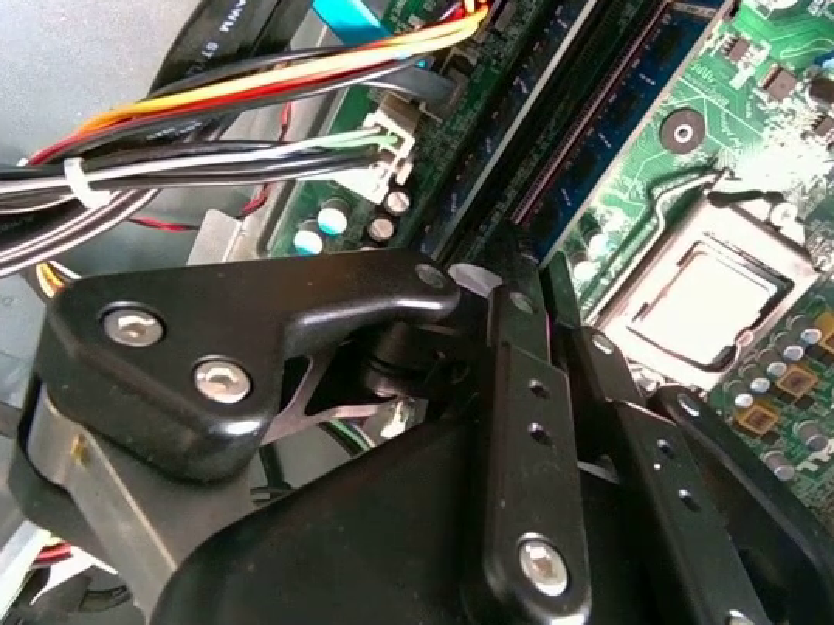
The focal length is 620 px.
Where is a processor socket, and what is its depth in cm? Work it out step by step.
Position in the image: (720, 279)
Opposite edges: (638, 362), (774, 226)
Apparent size = sqrt((774 - 638)**2 + (362 - 226)**2) = 192 px
Physical size ~ 5.6 cm
Distance = focal length * physical size / apparent size = 620 * 5.6 / 192 = 18.1 cm
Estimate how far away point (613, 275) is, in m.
0.182
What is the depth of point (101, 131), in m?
0.108
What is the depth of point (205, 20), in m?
0.098
